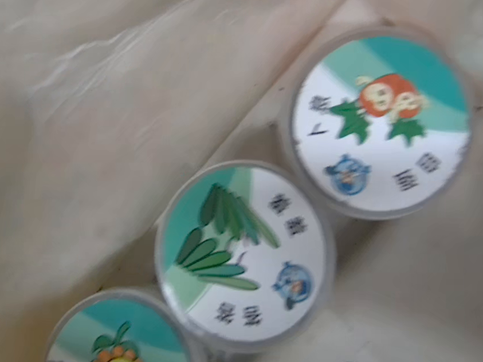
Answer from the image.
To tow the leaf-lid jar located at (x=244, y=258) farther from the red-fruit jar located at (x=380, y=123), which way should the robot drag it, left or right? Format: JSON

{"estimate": "left"}

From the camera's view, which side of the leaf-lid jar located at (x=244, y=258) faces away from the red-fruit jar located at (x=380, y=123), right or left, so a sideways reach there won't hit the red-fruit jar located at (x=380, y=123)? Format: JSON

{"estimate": "left"}

